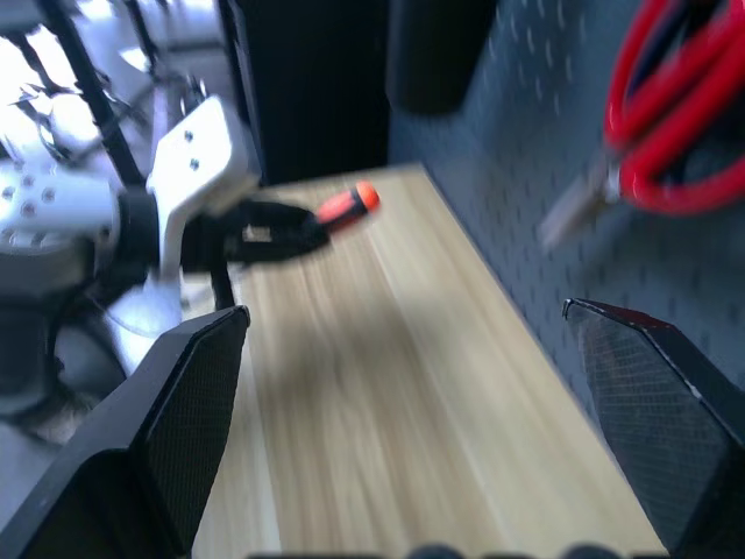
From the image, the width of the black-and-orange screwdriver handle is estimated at 0.9 in.
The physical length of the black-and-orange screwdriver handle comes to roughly 1.7 in.
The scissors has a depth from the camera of 6.7 in.
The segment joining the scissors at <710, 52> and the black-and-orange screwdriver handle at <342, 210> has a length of 8.3 in.
